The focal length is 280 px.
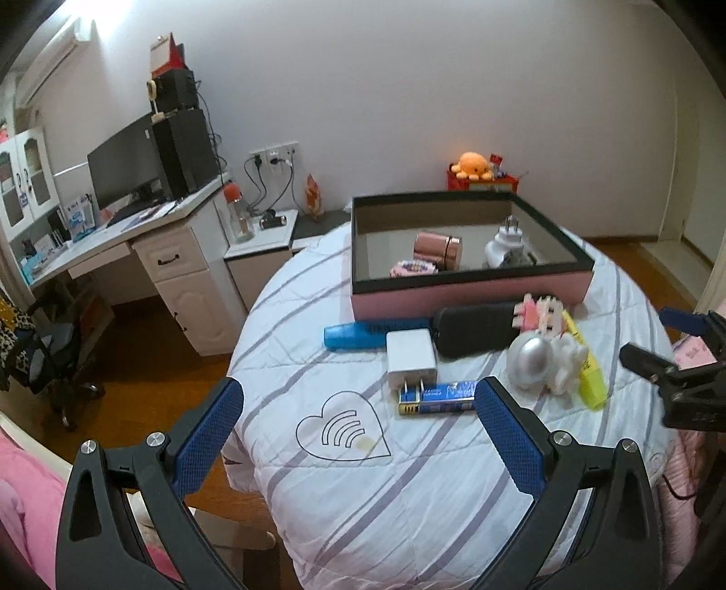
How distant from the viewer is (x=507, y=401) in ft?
0.275

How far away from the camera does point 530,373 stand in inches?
7.20

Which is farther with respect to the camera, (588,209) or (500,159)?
(588,209)

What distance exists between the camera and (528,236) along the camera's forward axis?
0.368 m

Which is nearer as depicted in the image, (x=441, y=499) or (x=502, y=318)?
(x=441, y=499)

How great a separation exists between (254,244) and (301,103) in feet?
2.283

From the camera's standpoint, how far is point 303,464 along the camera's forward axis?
173mm

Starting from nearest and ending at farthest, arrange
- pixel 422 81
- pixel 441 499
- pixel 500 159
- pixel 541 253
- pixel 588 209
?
pixel 441 499 < pixel 541 253 < pixel 422 81 < pixel 500 159 < pixel 588 209

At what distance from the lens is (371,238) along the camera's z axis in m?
0.421

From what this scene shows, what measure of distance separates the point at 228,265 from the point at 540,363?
1170mm

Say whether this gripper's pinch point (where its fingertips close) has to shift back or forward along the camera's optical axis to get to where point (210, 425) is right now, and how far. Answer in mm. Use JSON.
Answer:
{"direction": "back", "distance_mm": 53}

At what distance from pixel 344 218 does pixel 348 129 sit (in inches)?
17.37

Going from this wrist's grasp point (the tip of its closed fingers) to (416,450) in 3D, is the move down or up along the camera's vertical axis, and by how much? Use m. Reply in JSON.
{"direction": "down", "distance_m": 0.072}

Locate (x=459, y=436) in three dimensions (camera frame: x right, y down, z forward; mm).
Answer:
(75, 100, 175)

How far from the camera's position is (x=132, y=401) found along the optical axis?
40.60 inches

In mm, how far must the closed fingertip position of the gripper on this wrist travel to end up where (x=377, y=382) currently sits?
102

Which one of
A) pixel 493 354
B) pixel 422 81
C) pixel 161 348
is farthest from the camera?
pixel 161 348

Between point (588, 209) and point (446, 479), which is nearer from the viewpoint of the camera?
point (446, 479)

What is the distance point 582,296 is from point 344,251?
0.330 meters

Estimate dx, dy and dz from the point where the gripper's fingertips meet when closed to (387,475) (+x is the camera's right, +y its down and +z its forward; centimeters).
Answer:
(2.1, 8.4, 3.0)

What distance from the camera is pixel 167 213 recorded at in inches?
30.81

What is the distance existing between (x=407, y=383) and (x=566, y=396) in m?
0.143

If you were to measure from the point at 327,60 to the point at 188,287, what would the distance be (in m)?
1.166

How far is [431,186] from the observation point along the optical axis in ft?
4.434

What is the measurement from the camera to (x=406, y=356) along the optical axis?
0.712 ft

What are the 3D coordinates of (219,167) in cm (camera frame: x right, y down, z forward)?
(-66.6, -63.8, 113.8)

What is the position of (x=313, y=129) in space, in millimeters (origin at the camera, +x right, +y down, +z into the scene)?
(-199, -794, 1128)
